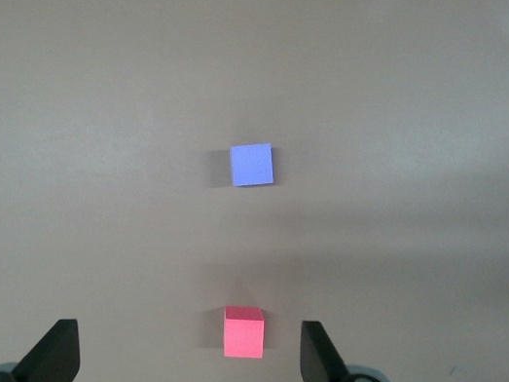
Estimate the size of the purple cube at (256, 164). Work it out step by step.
Physical size ~ 6.1 cm
Opposite edges: (232, 166), (272, 163)
Size in pixels = sqrt((272 - 232)**2 + (166 - 163)**2) = 40 px
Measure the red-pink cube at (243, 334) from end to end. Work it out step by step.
Physical size ~ 7.8 cm
Opposite edges: (243, 307), (243, 357)
Size in pixels = 357 - 307 = 50 px
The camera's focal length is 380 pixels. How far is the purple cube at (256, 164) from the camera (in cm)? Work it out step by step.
Depth = focal length * physical size / size in pixels = 380 * 6.1 / 40 = 58.0 cm
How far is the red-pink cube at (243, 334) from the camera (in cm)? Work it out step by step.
Depth = focal length * physical size / size in pixels = 380 * 7.8 / 50 = 59.3 cm
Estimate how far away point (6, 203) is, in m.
0.639
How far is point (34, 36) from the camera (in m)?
0.620
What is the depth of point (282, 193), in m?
0.640
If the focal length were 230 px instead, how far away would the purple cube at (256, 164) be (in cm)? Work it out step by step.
Depth = focal length * physical size / size in pixels = 230 * 6.1 / 40 = 35.1 cm
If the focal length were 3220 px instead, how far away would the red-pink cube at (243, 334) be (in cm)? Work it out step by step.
Depth = focal length * physical size / size in pixels = 3220 * 7.8 / 50 = 502.3 cm
